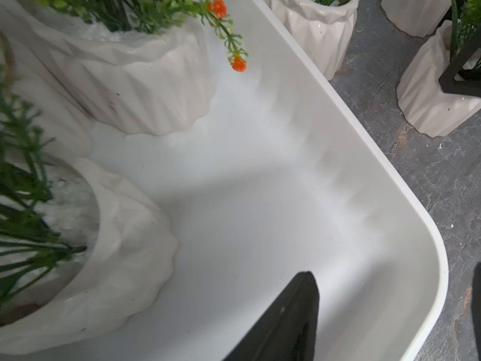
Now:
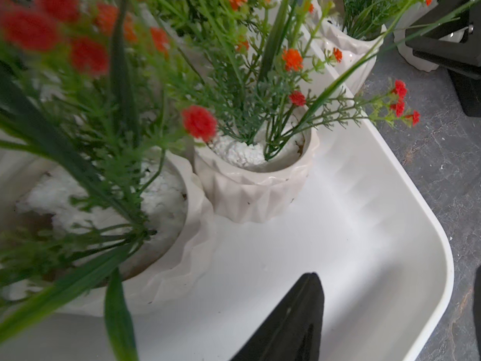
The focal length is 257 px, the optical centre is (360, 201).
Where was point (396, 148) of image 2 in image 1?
[387, 130]
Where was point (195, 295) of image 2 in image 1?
[160, 314]
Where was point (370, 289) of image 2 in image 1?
[359, 292]
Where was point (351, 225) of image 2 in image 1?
[335, 221]
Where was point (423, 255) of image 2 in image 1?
[414, 253]
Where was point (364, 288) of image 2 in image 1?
[352, 290]
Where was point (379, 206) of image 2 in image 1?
[364, 200]
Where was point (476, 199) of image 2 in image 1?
out of view
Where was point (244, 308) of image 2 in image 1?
[217, 324]
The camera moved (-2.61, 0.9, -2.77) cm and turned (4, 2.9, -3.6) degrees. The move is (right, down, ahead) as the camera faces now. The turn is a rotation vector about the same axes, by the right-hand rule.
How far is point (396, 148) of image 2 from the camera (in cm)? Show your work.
Match in image 1: (387, 130)
Lens distortion: small
Without the rotation = (387, 130) rotated by (-4, -2.9, 3.6) degrees = (377, 151)
Parallax in x = 377 − 396 = -19 px
Pixels from centre = 377 − 360 = 17 px
Depth = (focal length × move right − pixels from centre × move ahead) ÷ parallax = (257 × (-2.61) − 17 × (-2.77)) ÷ (-19) = (-670.77 − (-47.09)) ÷ (-19) = -623.68 ÷ (-19) = 32.8 cm
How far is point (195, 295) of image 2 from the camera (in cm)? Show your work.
Match in image 1: (160, 314)
Lens distortion: small, but non-square pixels can throw off triangulation
Depth by eye ≈ 18.3 cm
